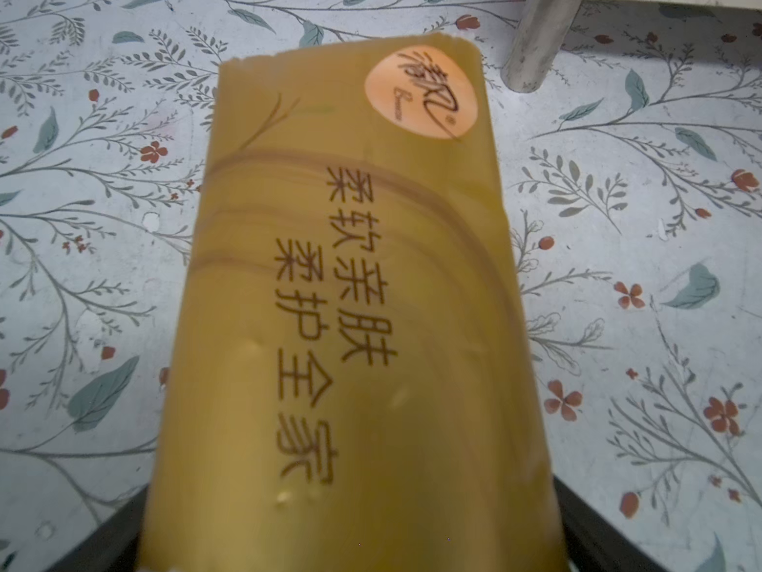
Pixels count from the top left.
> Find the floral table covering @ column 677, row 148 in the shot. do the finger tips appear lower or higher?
Lower
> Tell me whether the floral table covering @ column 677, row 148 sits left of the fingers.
No
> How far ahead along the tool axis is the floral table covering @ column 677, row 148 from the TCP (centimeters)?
11.0 centimeters
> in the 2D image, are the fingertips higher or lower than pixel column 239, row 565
Higher
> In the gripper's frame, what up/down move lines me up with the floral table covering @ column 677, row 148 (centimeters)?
Up by 7.0 centimeters
